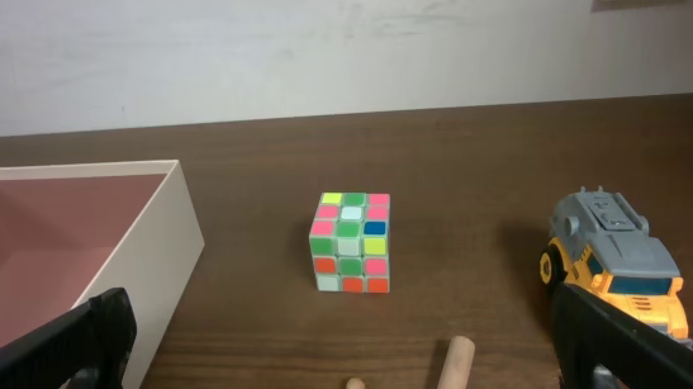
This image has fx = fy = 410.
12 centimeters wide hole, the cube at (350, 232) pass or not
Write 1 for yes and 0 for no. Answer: 1
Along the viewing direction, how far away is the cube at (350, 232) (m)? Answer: Around 0.297 meters.
